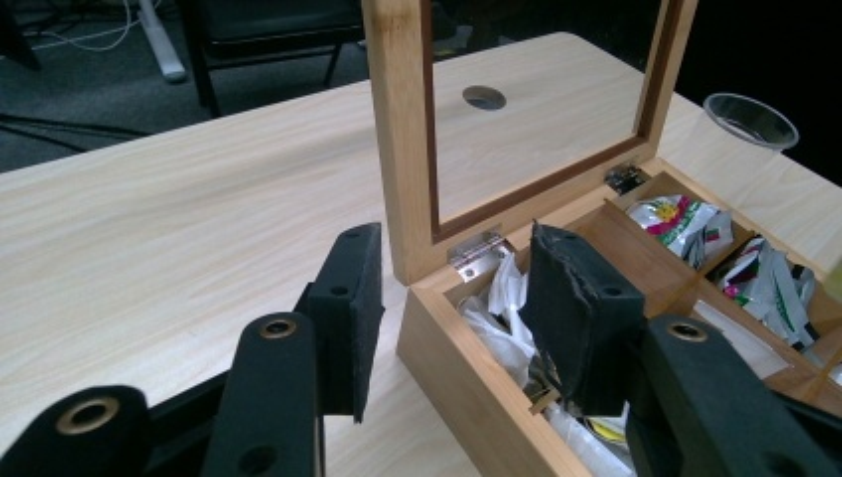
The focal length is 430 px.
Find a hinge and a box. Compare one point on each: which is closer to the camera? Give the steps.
Hinge: pixel (475, 257), depth ≈ 23.4 cm
Box: pixel (557, 193), depth ≈ 26.2 cm
Depths: 23.4 < 26.2
Answer: hinge
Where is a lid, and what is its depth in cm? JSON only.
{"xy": [509, 122], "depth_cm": 22.4}
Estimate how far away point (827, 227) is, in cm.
40.8
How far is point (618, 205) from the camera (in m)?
0.295
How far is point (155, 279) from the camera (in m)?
0.282
